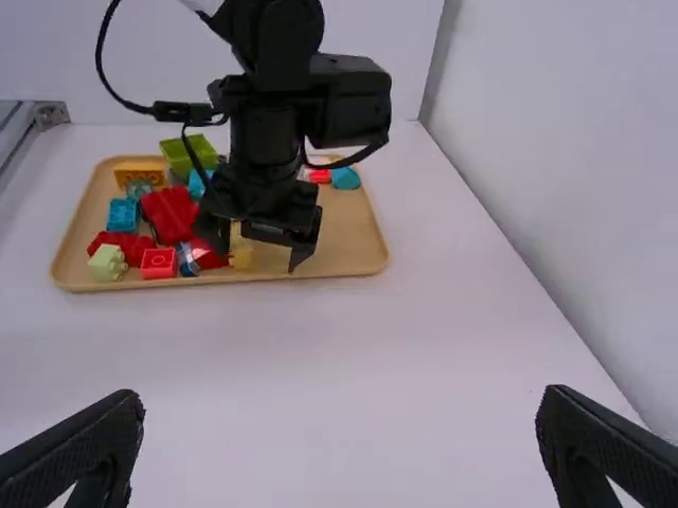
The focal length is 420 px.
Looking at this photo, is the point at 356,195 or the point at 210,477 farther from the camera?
the point at 356,195

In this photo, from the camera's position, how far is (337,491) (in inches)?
12.65

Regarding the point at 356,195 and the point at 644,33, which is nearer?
the point at 644,33

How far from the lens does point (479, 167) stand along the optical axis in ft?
2.216

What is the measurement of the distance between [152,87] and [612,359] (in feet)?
2.476

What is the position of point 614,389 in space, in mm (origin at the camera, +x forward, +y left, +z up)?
(417, -279, -133)

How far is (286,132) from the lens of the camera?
0.320 m

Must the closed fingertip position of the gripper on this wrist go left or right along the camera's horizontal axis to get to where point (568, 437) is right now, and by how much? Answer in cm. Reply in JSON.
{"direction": "right", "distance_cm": 4.5}

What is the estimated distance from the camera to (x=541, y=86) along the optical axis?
0.526 m

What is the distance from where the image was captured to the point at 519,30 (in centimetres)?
55.7

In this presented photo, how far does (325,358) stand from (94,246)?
28.4 cm

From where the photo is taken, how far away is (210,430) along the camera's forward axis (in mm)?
346

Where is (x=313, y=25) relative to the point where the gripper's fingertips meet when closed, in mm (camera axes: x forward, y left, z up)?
(168, 18, 184)

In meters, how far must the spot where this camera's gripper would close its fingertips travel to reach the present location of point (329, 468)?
0.274

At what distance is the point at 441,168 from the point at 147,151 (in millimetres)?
475

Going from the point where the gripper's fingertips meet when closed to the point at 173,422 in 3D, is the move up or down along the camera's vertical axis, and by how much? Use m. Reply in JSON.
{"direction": "down", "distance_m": 0.103}

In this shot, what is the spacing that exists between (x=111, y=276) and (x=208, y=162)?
0.704 feet

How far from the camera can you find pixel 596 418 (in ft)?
0.243

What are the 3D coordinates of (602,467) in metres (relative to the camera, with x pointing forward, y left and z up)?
(0.073, -0.046, -0.037)

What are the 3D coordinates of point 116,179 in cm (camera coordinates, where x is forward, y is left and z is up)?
(58.4, 31.7, 11.3)

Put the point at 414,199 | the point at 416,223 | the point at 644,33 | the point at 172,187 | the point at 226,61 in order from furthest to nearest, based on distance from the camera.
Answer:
the point at 226,61 > the point at 414,199 > the point at 416,223 > the point at 172,187 > the point at 644,33

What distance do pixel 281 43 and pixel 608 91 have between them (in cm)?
36.4

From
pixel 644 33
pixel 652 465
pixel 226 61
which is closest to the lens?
pixel 652 465

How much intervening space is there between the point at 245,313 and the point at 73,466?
0.370m

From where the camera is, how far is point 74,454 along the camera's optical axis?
0.073 metres

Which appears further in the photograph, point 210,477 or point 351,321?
point 351,321

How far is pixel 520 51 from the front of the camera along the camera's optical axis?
0.558 m
